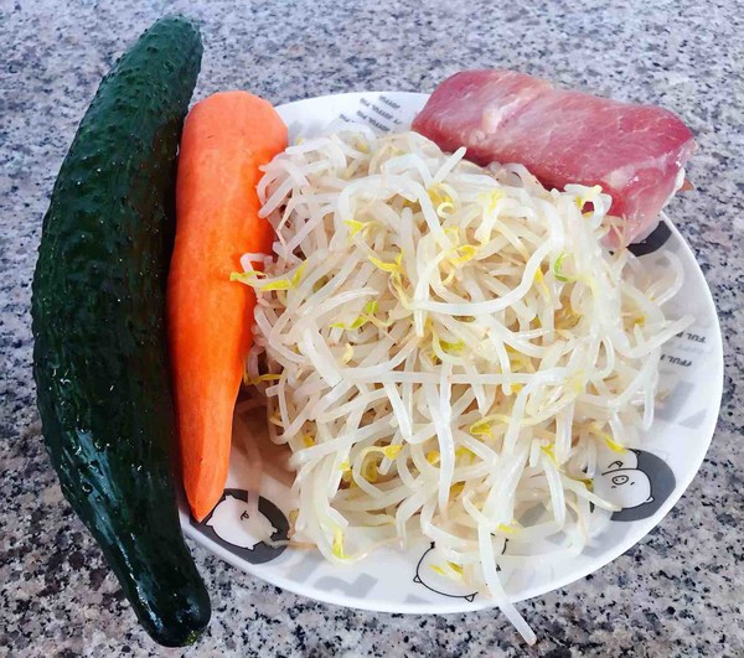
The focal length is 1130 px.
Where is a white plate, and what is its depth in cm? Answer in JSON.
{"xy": [412, 568], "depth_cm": 40.0}
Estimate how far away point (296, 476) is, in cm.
43.3
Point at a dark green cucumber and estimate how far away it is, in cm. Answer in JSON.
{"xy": [122, 325], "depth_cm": 40.1}
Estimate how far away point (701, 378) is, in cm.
43.7
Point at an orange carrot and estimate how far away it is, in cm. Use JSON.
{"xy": [208, 270], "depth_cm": 44.0}
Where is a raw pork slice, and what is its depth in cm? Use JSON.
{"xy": [564, 138], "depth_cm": 48.9}
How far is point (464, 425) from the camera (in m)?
0.431
